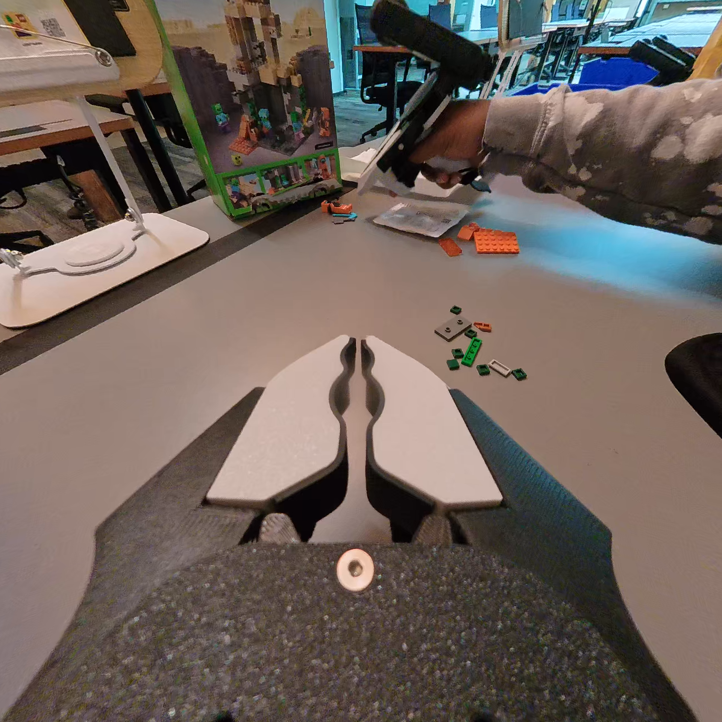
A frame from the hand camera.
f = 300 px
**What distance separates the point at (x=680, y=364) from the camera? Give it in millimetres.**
224 mm

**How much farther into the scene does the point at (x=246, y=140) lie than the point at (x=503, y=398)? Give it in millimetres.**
175 mm

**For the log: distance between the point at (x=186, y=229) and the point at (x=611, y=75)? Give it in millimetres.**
1355 mm

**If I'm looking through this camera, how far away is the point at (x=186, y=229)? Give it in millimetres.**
415 mm

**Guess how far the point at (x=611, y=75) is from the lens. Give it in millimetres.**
947 mm

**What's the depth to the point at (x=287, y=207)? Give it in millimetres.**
469 mm

